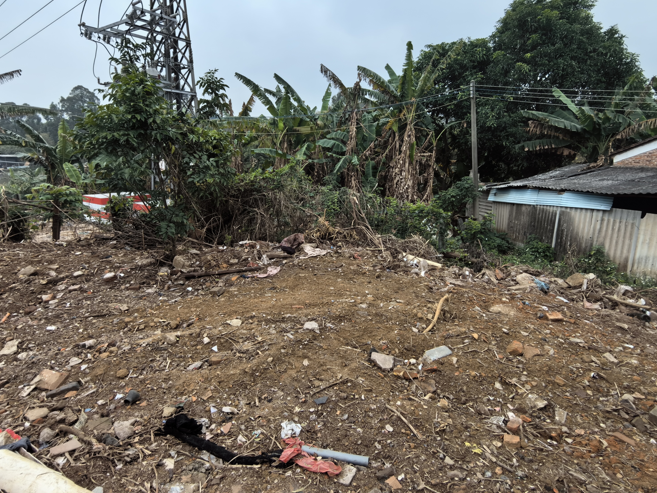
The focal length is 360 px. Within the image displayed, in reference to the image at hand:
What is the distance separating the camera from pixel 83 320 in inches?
139

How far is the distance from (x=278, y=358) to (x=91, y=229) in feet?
16.8

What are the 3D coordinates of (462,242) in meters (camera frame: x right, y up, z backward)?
(3.27, 0.14, -8.76)

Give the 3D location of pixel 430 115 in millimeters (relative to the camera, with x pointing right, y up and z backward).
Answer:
(3392, 4391, -11622)

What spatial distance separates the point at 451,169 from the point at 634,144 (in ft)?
19.7

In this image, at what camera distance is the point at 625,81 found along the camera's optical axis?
13.2 meters

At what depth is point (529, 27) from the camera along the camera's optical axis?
538 inches

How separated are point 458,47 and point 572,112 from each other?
16.6ft

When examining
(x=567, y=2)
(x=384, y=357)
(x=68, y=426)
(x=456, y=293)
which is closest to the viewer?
(x=68, y=426)

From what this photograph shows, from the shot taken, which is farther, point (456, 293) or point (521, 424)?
point (456, 293)

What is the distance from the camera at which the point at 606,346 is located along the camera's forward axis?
3389mm

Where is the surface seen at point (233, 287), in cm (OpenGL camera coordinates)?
(-114, -47, -445)

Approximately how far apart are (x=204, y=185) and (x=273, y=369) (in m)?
3.70

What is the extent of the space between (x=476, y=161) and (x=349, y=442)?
10597 millimetres

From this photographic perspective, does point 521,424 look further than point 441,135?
No

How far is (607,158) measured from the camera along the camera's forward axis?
1130cm

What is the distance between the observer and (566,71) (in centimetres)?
1315

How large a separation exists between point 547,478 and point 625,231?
7.45 meters

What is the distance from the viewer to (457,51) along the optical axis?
12289 millimetres

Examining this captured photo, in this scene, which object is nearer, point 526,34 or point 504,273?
point 504,273

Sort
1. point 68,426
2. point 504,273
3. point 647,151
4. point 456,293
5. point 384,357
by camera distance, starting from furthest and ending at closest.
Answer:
point 647,151 → point 504,273 → point 456,293 → point 384,357 → point 68,426

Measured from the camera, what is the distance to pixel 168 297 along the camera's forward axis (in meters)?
4.15

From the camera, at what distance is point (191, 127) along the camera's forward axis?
488 centimetres
